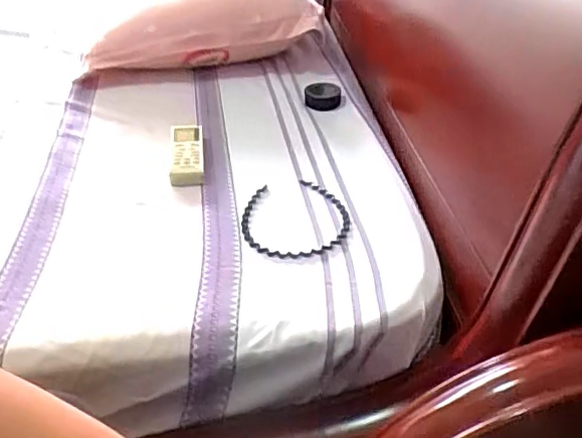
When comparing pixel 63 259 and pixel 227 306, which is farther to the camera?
pixel 63 259

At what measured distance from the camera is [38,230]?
631 mm

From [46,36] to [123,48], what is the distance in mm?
211

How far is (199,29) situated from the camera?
915 mm

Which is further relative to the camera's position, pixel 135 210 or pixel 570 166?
pixel 135 210

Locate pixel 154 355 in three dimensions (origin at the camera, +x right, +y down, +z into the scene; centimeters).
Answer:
(-12.3, 12.3, 50.9)

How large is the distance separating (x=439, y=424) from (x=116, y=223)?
1.528 feet

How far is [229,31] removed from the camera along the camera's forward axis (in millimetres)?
959

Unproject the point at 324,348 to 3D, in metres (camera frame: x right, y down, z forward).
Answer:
(0.030, 0.118, 0.515)

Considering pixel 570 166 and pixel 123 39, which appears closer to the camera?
pixel 570 166

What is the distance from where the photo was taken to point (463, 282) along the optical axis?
77.8 centimetres

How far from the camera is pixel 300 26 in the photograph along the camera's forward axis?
1001mm

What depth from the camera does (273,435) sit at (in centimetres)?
55.7

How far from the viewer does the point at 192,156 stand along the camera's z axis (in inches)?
29.00

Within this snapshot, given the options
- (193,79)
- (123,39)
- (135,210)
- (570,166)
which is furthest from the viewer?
(123,39)

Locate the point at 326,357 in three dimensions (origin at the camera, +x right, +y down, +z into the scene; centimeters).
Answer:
(3.2, 12.6, 51.4)

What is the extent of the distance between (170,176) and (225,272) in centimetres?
19.5

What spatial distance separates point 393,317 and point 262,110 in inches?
19.32

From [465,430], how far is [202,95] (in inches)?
27.55

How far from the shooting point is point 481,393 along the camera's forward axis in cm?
40.2

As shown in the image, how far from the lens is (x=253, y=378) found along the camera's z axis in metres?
0.523

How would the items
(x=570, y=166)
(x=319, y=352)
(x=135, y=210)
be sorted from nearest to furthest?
1. (x=570, y=166)
2. (x=319, y=352)
3. (x=135, y=210)

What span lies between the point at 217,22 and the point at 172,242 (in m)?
0.440
